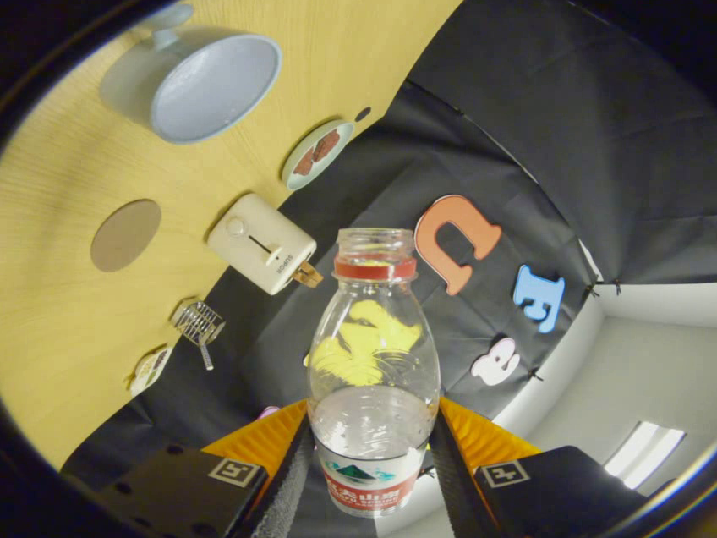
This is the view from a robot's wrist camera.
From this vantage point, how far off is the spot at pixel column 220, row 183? 34.9 centimeters.
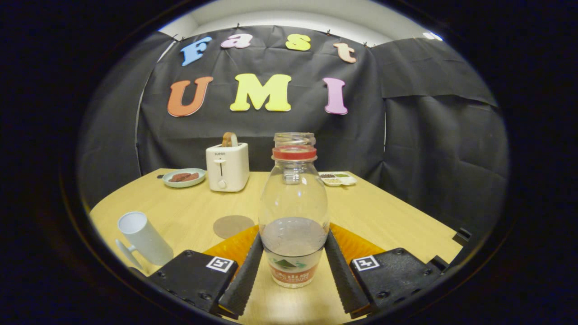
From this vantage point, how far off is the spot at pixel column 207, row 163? 41.3 centimeters.
